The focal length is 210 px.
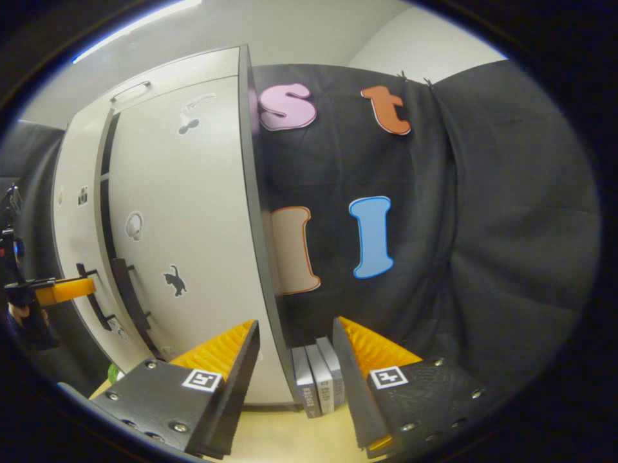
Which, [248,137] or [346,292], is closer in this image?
[248,137]

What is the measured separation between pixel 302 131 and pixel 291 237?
362 millimetres

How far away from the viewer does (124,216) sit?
23.9 centimetres

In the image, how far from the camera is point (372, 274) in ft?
2.195

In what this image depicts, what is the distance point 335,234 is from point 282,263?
0.184 meters

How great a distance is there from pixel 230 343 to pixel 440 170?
2.789ft

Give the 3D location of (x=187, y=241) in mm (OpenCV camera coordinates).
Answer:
(-173, 15, 261)

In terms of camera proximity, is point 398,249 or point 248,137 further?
point 398,249

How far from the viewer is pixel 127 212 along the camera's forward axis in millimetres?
239

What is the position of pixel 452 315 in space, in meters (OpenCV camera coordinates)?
(0.679, 0.432, 0.723)

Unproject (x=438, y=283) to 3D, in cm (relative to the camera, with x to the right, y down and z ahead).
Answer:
(56.3, 25.1, 75.0)

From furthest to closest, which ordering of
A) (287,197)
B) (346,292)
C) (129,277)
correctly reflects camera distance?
(346,292) > (287,197) > (129,277)

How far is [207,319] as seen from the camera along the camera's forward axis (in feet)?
0.901

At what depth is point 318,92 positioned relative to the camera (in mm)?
557

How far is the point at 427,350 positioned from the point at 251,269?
44.28 inches

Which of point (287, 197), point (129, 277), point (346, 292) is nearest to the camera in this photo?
point (129, 277)

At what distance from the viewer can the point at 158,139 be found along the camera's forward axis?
23.8 cm

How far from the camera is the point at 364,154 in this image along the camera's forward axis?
596 mm

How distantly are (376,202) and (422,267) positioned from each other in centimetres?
34.9

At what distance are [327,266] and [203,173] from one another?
1.566ft

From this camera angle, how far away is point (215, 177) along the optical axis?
262 millimetres

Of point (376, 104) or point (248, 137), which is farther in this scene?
point (376, 104)

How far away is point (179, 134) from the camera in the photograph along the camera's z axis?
0.800ft
